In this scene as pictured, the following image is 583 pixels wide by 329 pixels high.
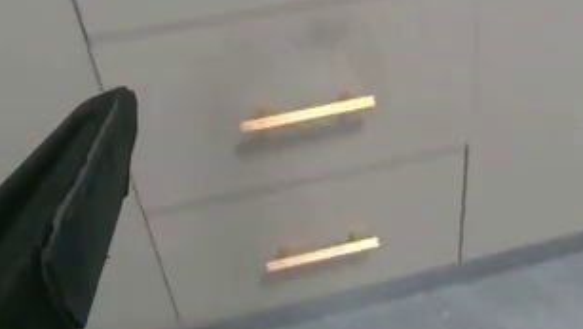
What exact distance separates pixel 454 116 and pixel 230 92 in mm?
294

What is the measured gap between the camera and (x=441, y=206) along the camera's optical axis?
2.924 ft

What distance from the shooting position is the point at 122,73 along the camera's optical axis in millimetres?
651

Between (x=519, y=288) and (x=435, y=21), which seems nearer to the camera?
(x=435, y=21)

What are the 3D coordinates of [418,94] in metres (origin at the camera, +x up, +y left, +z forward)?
(0.087, -0.158, 0.754)

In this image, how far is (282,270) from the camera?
35.71 inches

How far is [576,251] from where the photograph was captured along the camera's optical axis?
3.258 feet

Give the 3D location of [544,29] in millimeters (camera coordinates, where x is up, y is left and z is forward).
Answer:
(166, -311, 735)

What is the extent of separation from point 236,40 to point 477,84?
12.36 inches

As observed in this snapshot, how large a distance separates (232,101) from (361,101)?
15.3cm

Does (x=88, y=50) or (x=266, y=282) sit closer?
(x=88, y=50)

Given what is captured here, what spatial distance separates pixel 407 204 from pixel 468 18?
28.7 centimetres

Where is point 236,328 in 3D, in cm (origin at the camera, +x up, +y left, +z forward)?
(-23.9, 7.9, 94.5)

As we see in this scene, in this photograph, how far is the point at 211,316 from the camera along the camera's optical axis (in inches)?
36.97

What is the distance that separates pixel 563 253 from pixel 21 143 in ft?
2.652

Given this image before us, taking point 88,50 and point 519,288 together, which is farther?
point 519,288

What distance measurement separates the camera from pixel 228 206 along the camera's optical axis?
80.1 cm

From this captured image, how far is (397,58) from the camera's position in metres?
0.714

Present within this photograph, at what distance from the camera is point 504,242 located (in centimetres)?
99.4

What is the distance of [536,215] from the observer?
0.962m

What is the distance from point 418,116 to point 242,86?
0.233m
